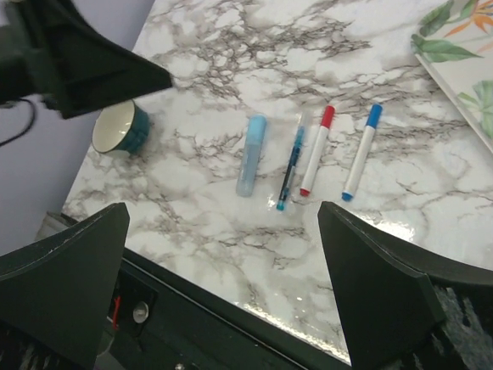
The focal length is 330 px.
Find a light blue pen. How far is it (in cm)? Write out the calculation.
Location: (305, 117)
Endpoints: (279, 210), (307, 111)
Span in the image = sqrt((307 - 279)^2 + (210 - 111)^2) = 103 px
True span ≈ 14.2 cm
Distance = focal length * true span / span in the image = 330 * 14.2 / 103 = 45.5 cm
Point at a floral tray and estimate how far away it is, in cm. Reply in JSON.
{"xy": [458, 41], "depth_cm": 37.8}
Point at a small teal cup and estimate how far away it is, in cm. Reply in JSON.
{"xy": [123, 124], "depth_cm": 58.2}
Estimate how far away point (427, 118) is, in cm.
37.2
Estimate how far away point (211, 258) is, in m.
0.463
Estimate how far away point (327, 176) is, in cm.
41.3
